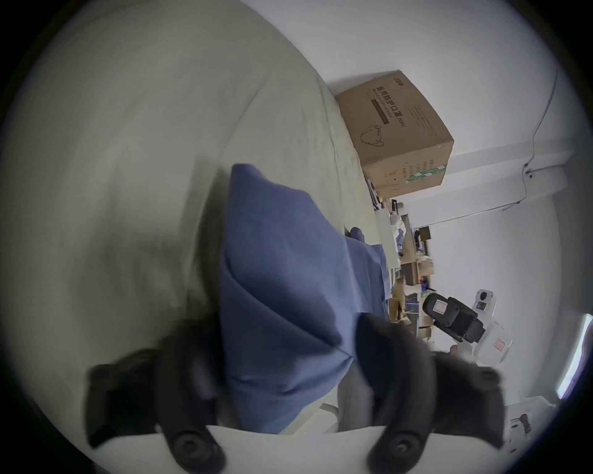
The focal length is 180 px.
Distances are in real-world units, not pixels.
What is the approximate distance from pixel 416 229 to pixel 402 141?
2356mm

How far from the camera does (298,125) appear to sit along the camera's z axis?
0.757 ft

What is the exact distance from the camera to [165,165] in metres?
0.073

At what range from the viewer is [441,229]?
2.241 m

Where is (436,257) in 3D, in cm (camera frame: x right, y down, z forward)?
(227.5, 31.6, 225.3)

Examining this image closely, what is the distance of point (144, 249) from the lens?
6.0cm

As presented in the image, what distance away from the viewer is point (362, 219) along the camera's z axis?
0.444m

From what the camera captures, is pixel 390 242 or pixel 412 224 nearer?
pixel 390 242

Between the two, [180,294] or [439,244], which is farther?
[439,244]

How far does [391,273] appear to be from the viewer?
873 millimetres

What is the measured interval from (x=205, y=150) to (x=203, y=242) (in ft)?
0.202

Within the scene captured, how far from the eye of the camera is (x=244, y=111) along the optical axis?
5.30 inches

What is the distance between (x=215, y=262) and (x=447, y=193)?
11.101 feet

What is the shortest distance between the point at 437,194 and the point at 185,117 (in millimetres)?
3234

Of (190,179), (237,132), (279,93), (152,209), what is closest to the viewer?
(152,209)

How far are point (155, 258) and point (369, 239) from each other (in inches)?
19.88

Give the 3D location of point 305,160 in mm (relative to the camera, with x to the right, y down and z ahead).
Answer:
(12, -102, 219)

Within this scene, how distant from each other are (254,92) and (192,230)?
0.587 ft

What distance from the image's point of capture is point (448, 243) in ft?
7.049

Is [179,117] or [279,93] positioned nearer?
[179,117]

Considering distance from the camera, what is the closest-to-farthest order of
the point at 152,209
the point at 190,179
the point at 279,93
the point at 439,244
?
the point at 152,209, the point at 190,179, the point at 279,93, the point at 439,244

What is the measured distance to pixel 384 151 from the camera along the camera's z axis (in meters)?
0.690

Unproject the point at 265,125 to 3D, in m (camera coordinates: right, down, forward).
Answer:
(-0.033, -0.119, 0.160)
